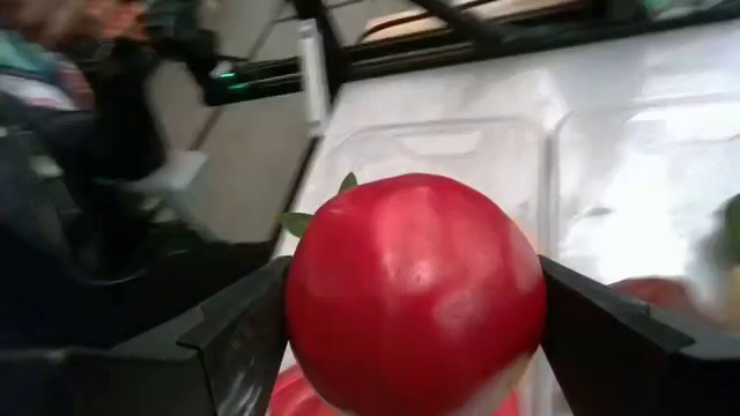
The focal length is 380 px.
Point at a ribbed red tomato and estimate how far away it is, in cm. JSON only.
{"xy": [414, 302], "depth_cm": 7.0}
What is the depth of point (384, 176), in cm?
43.6
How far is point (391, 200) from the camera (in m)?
0.082
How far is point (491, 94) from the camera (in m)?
0.460
